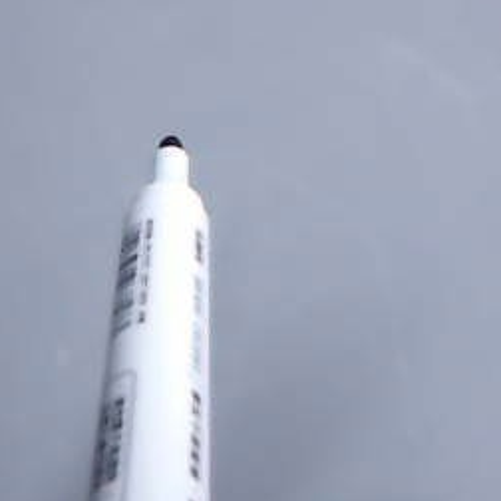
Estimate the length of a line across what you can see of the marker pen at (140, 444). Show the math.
Physical span ≈ 1.3 cm
Opposite edges: (97, 439), (210, 454)
Span in pixels = sqrt((210 - 97)^2 + (454 - 439)^2) = 114 px
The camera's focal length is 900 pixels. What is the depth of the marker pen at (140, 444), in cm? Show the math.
Depth = focal length * physical span / span in pixels = 900 * 1.3 / 114 = 10.3 cm
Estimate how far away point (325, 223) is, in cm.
27.8
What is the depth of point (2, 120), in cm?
30.5
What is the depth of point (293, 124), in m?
0.279
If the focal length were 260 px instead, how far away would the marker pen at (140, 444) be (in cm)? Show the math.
Depth = focal length * physical span / span in pixels = 260 * 1.3 / 114 = 3.0 cm
